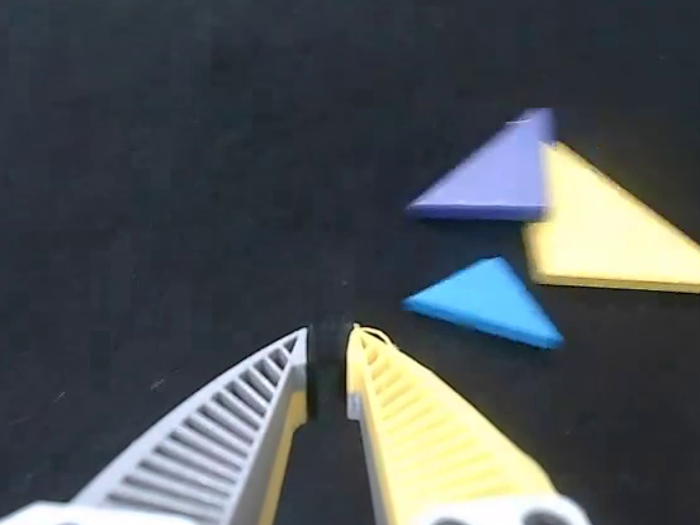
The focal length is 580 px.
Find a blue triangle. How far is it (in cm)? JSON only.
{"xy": [487, 302], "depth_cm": 18.8}
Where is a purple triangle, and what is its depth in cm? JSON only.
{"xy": [487, 174], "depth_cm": 20.8}
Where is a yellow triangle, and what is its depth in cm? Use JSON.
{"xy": [608, 237], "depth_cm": 20.3}
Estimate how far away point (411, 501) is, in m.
0.083
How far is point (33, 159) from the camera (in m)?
0.215
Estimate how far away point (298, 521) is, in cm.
16.3
